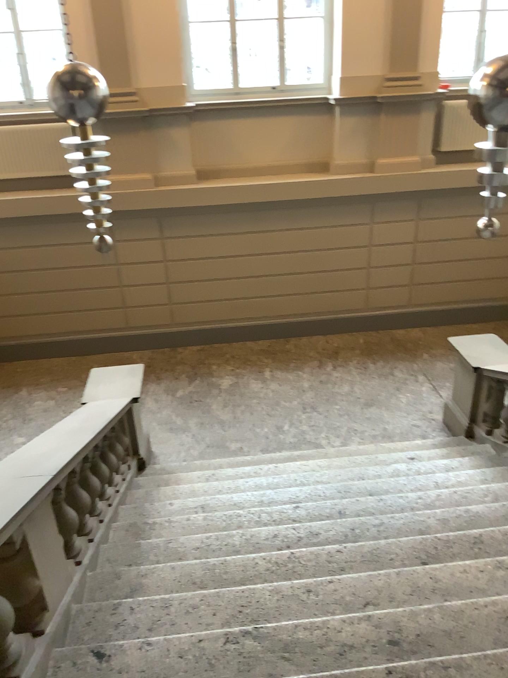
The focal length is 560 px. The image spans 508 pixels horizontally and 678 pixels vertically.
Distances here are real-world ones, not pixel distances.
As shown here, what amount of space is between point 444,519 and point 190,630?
1800 mm

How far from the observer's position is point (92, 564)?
326cm

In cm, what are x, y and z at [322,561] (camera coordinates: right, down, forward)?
(38, 125, 307)

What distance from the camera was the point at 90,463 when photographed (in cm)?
350

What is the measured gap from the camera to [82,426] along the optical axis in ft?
11.6

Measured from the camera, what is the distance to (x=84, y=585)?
2998 millimetres

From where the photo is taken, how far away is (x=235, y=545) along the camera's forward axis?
3387 millimetres

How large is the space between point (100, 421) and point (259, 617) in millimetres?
1695

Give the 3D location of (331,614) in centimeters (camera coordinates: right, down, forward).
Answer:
(35, 128, 254)

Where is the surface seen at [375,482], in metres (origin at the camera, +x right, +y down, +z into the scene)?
(0.95, 1.16, 4.34)

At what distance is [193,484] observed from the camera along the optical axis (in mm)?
4559

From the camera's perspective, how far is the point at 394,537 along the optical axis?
3303 millimetres

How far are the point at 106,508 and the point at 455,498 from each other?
2.42 m

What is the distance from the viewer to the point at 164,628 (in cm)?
253

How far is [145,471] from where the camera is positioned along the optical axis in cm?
493
